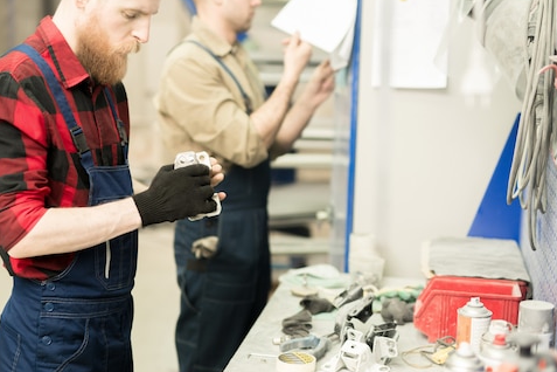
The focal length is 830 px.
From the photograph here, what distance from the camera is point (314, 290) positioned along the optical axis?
8.54 feet

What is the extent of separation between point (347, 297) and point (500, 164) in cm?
65

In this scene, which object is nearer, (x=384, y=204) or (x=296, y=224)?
(x=384, y=204)

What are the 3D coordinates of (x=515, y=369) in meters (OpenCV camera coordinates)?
(0.38, 0.29, 1.33)

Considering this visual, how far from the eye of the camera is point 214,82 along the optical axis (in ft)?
10.2

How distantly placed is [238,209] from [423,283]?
81 centimetres

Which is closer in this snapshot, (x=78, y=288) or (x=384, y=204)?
(x=78, y=288)

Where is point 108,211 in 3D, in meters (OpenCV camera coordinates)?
(-0.39, 0.06, 1.89)

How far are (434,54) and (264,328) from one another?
1093 millimetres

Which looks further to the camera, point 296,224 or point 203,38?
point 296,224

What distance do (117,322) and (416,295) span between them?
36.7 inches

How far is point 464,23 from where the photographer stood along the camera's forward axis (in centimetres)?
266

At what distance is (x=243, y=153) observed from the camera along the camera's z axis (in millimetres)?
3036

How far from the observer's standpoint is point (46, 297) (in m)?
1.91

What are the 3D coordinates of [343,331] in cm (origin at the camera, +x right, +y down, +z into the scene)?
(16, 36, 205)

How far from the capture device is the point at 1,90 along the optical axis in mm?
1849

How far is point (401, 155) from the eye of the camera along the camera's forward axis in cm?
279

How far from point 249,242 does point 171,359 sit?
1654 millimetres

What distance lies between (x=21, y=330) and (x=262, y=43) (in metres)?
3.74

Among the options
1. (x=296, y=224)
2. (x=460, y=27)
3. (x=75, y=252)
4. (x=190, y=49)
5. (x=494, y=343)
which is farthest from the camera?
(x=296, y=224)

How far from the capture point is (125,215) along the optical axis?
1.90 meters

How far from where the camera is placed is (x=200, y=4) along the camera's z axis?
338 centimetres

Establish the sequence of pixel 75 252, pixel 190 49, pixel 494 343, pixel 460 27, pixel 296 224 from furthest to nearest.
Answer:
pixel 296 224 > pixel 190 49 > pixel 460 27 > pixel 75 252 > pixel 494 343
